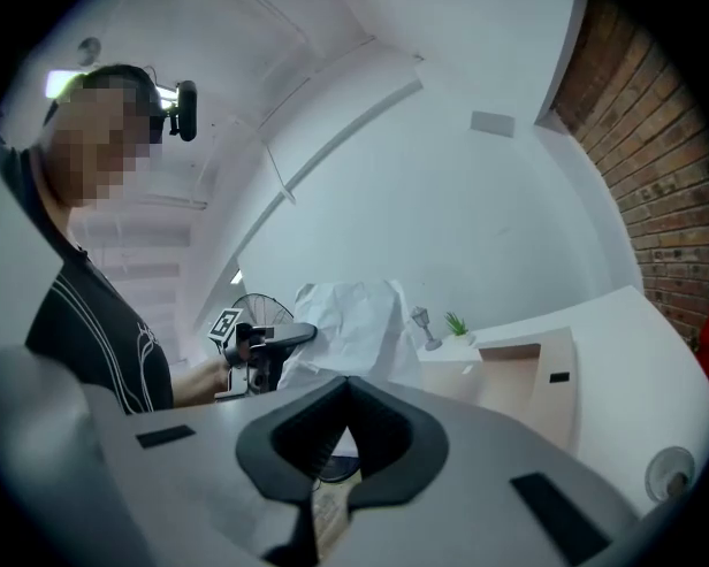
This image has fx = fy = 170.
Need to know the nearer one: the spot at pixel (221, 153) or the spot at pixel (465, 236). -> spot at pixel (465, 236)
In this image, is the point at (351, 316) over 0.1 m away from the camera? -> Yes.
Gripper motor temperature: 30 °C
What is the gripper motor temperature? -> The gripper motor temperature is 30 °C.
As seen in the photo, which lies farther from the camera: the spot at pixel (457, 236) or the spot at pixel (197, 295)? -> spot at pixel (197, 295)
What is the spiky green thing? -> A small plant
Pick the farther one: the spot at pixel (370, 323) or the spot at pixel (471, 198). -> spot at pixel (471, 198)
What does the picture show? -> A fisheye view past dark gripper jaws shows a person in a dark shirt holding a device beside a crumpled white bag, with a white wall and a brick wall behind.
